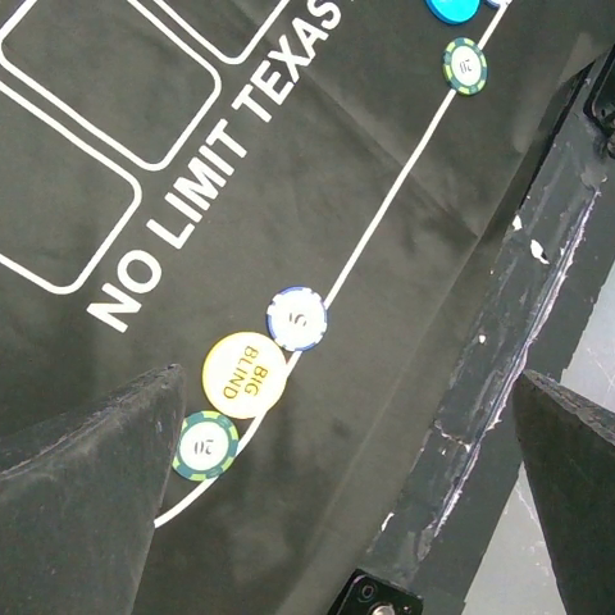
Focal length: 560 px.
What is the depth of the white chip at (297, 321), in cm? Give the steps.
Physical size: about 3.8 cm
Opposite edges: (293, 289), (301, 349)
Apparent size = sqrt((301 - 293)^2 + (349 - 289)^2) = 61 px
Distance = focal length * physical size / apparent size = 560 * 3.8 / 61 = 34.9 cm
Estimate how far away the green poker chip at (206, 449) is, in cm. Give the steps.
Physical size: about 4.0 cm
Opposite edges: (196, 480), (219, 412)
Apparent size = sqrt((219 - 196)^2 + (480 - 412)^2) = 72 px
Distance = focal length * physical size / apparent size = 560 * 4.0 / 72 = 31.1 cm
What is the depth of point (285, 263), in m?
0.338
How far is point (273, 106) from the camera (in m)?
0.330
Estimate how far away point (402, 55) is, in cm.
37.5
